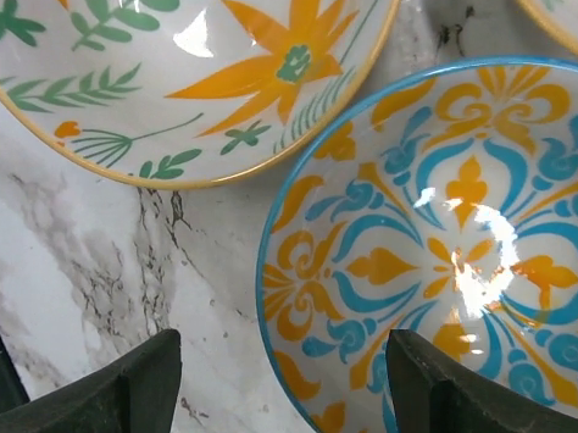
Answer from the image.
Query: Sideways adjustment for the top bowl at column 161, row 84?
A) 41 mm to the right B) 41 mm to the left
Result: B
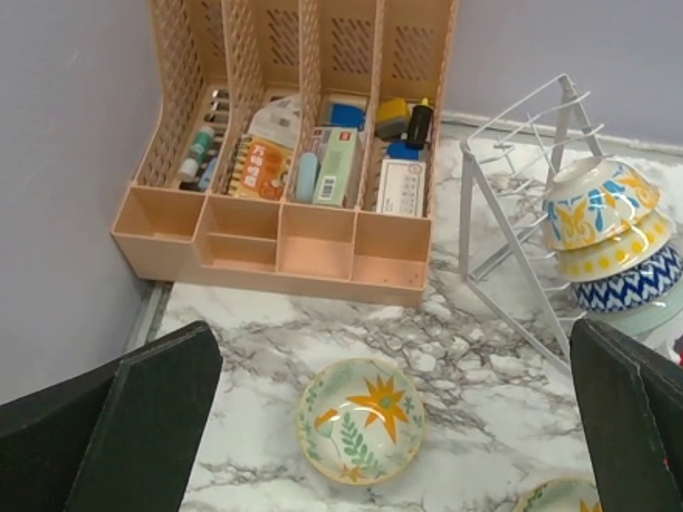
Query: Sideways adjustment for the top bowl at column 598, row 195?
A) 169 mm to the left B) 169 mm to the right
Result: B
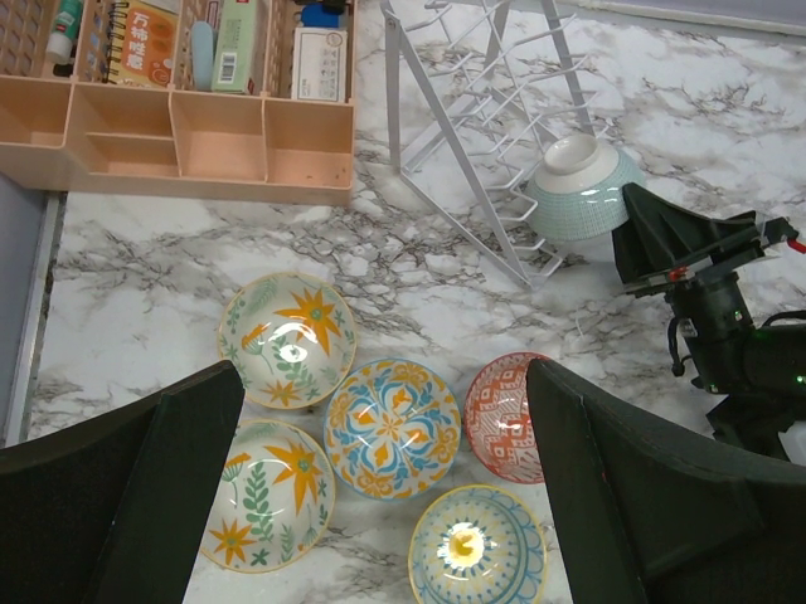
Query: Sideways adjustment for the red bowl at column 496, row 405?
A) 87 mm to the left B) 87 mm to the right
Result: B
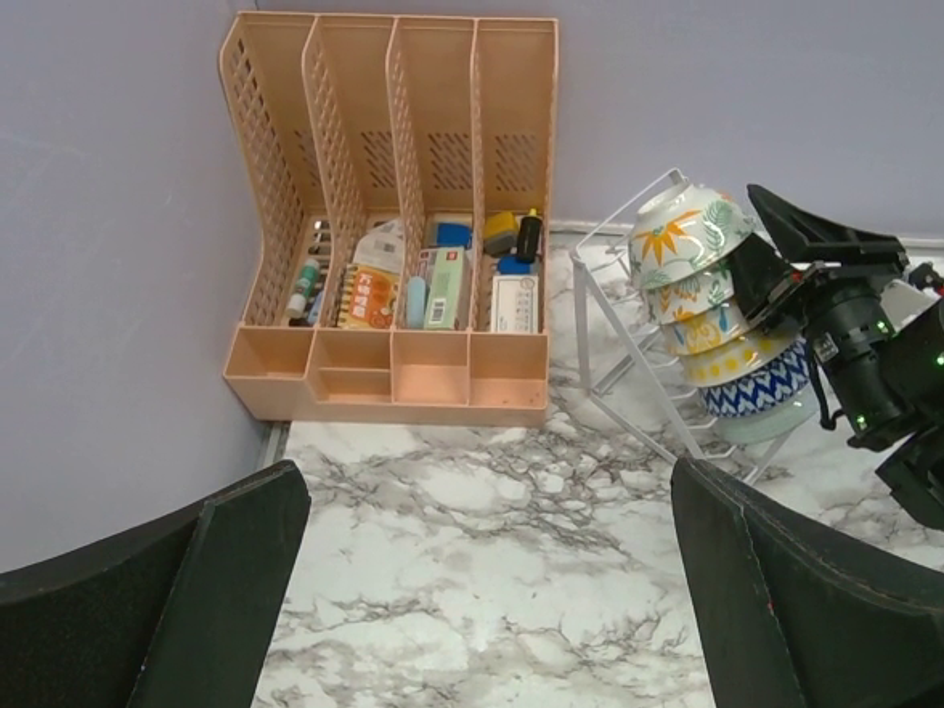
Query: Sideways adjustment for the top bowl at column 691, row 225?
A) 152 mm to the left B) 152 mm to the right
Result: B
